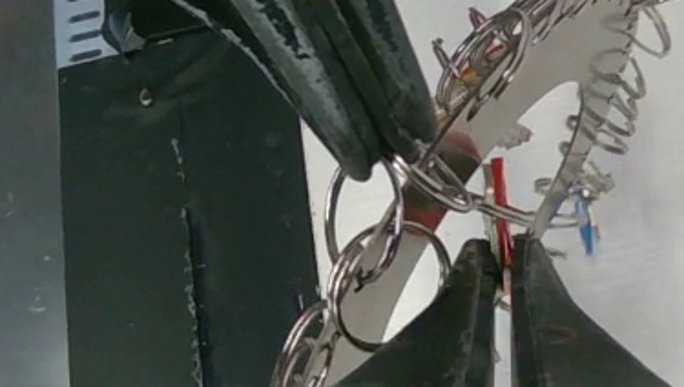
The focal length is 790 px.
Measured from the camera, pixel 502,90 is 137 mm away.
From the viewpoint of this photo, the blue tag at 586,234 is 335 mm away.
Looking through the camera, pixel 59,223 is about 427 mm away.
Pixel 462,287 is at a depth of 114 mm.
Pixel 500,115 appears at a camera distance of 138 mm.
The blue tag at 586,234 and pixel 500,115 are 215 mm apart.
